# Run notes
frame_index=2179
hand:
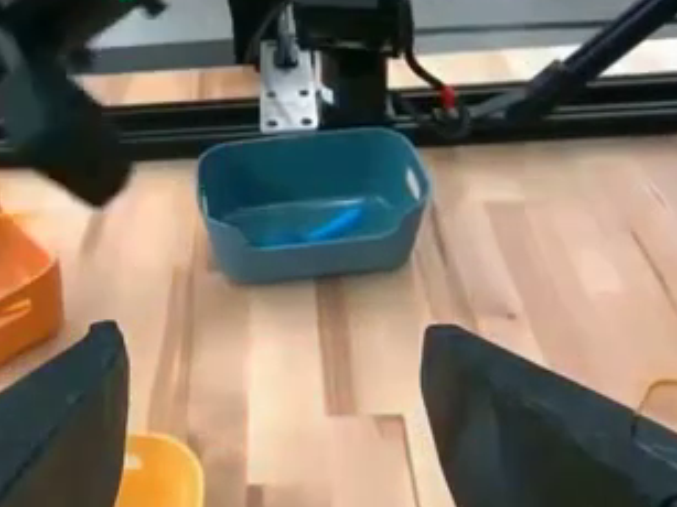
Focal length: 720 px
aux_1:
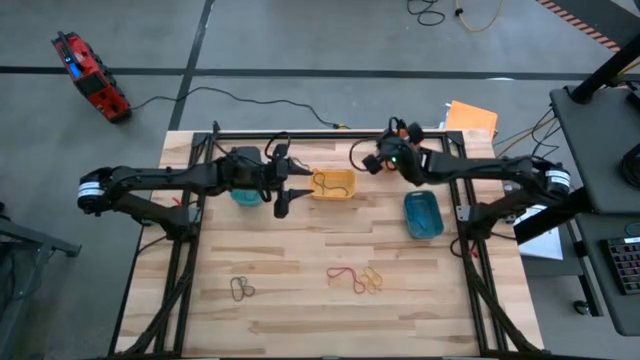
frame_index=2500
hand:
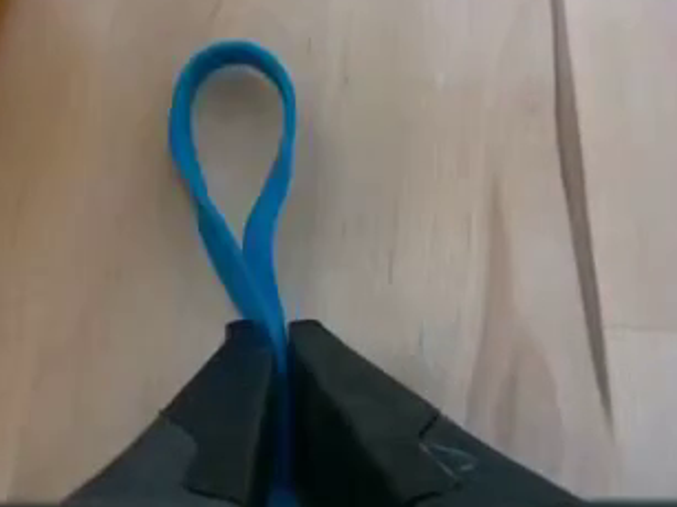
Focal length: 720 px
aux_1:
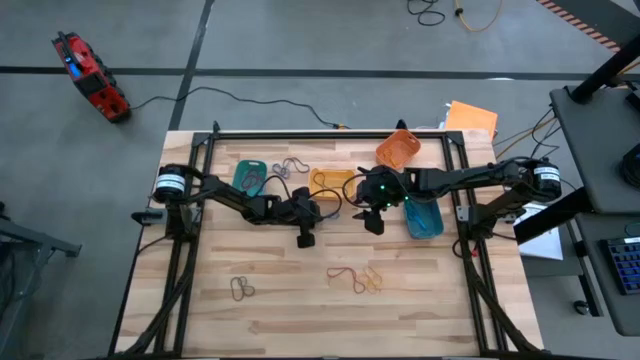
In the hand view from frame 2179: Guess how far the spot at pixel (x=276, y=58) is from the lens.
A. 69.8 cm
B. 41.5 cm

A.

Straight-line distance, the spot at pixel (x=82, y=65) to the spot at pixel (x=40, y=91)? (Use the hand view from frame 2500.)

1.0 cm

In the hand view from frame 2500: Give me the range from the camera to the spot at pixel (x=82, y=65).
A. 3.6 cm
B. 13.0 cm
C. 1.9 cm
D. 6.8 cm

B.

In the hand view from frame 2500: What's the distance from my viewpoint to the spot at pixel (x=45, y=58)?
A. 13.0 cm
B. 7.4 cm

A.

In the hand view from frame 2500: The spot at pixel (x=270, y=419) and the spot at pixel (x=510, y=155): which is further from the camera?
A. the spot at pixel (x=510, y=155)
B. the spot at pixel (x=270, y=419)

A.

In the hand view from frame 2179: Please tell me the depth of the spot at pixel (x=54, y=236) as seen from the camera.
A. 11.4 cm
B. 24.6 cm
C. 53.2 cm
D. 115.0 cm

C.

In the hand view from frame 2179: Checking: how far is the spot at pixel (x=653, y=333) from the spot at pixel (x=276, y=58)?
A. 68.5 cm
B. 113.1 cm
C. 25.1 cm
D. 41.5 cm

D.

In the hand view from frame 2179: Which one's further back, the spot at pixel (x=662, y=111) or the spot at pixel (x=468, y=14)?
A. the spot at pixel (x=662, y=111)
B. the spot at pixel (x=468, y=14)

B.

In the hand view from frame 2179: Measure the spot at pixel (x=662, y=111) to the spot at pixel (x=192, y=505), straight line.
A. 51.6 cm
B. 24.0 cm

A.

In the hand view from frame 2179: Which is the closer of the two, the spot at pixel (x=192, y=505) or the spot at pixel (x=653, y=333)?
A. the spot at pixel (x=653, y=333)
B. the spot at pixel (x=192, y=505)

B.

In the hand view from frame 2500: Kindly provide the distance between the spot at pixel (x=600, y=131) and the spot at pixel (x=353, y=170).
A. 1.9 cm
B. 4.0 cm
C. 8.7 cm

B.

